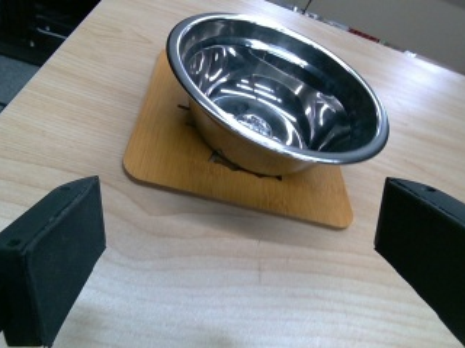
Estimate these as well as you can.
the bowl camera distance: 237 millimeters
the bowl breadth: 119 millimeters
